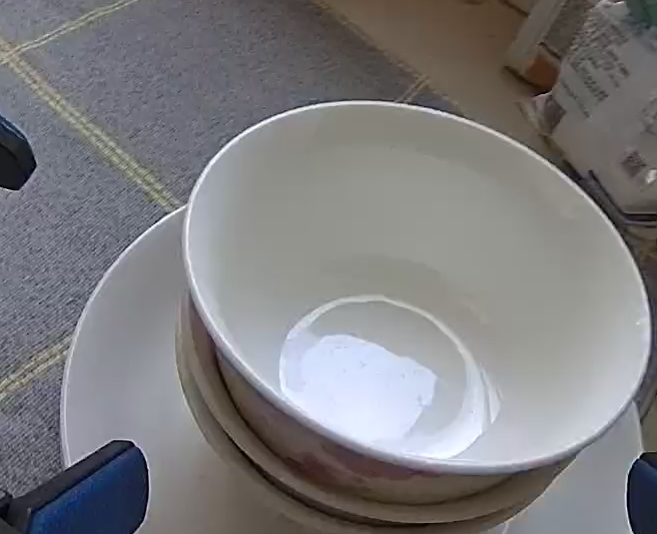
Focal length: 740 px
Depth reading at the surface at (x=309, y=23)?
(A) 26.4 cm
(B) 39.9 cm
B
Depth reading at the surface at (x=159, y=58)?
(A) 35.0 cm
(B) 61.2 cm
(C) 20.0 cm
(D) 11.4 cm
A
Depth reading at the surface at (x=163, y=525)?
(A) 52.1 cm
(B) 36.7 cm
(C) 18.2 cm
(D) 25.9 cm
C
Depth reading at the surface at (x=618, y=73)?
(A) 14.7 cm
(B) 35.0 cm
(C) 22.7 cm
B
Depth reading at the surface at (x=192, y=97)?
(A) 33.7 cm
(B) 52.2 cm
A
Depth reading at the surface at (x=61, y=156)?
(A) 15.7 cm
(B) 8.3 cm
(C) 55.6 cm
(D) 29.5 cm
D
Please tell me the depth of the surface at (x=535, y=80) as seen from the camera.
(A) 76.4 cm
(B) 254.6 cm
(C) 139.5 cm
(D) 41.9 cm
D
